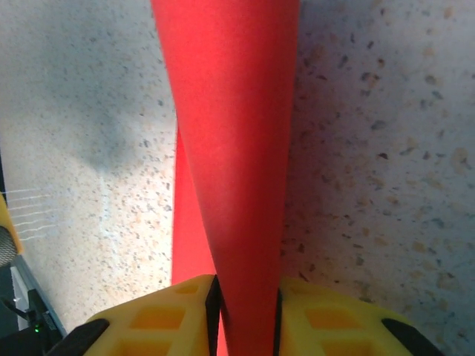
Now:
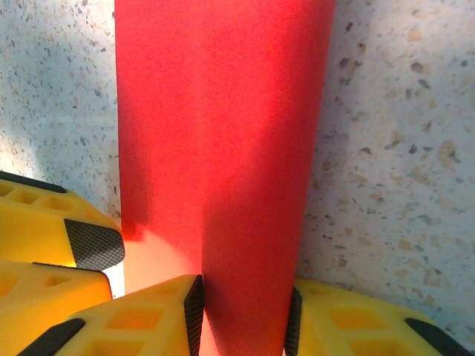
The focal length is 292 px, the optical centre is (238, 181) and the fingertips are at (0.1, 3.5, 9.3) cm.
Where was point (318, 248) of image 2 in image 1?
[337, 246]
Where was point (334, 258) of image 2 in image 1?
[352, 257]
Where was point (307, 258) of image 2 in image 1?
[328, 255]
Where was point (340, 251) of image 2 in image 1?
[357, 250]
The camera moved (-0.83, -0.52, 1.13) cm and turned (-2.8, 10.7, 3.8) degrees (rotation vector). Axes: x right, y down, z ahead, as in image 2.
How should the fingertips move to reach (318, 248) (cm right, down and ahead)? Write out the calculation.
In image 1: (337, 246)
Lens distortion: small
With the camera's turn undone = (337, 246) rotated by (2.8, -10.7, -3.8) degrees = (282, 224)
Disparity in x = 282 − 318 = -36 px
Pixels from centre = 282 − 238 = 44 px
Depth = (focal length × move right − pixels from centre × move ahead) / disparity = (292 × (-0.83) − 44 × 1.13) / (-36) = (-242.36 − 49.72) / (-36) = -292.08 / (-36) = 8.1 cm
Right of the camera = (x − centre x) × depth / focal length = (318 − 238) × 8.1 / 292 = 2.2 cm
Down from the camera = (y − centre y) × depth / focal length = (248 − 181) × 8.1 / 292 = 1.9 cm
From the fingertips = (right, down, depth) − fingertips = (2.2, 1.9, 8.1) − (0.1, 3.5, 9.3) = (2.1, -1.6, -1.2) cm
Between the fingers? no
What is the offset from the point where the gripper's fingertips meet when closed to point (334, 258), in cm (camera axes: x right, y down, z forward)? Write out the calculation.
In image 1: (352, 257)
Lens distortion: small
With the camera's turn undone = (352, 257) rotated by (2.8, -10.7, -3.8) degrees = (296, 233)
Disparity in x = 296 − 334 = -38 px
Pixels from centre = 296 − 238 = 58 px
Depth = (focal length × move right − pixels from centre × move ahead) / disparity = (292 × (-0.83) − 58 × 1.13) / (-38) = (-242.36 − 65.54) / (-38) = -307.9 / (-38) = 8.1 cm
Right of the camera = (x − centre x) × depth / focal length = (334 − 238) × 8.1 / 292 = 2.7 cm
Down from the camera = (y − centre y) × depth / focal length = (258 − 181) × 8.1 / 292 = 2.1 cm
From the fingertips = (right, down, depth) − fingertips = (2.7, 2.1, 8.1) − (0.1, 3.5, 9.3) = (2.6, -1.4, -1.2) cm
Between the fingers? maybe
